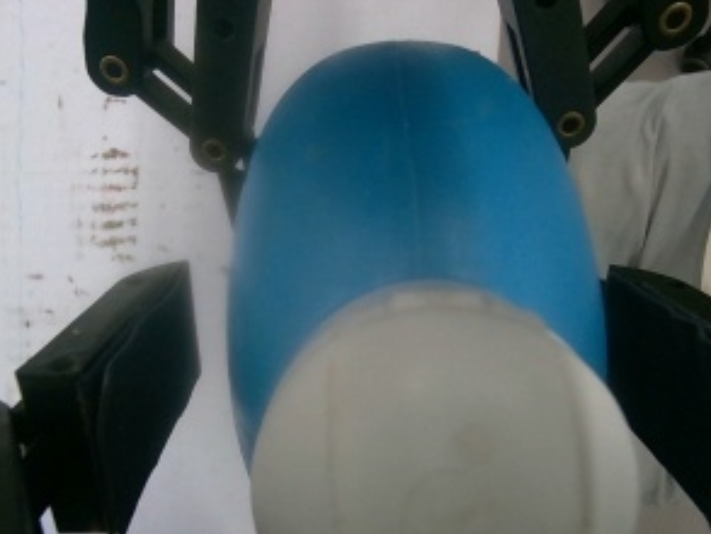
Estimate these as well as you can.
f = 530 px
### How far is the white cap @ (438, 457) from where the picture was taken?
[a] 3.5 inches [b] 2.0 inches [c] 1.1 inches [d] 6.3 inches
b

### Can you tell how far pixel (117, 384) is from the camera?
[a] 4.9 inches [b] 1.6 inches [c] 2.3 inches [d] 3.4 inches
d

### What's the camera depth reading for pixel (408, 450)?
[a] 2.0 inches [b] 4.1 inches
a

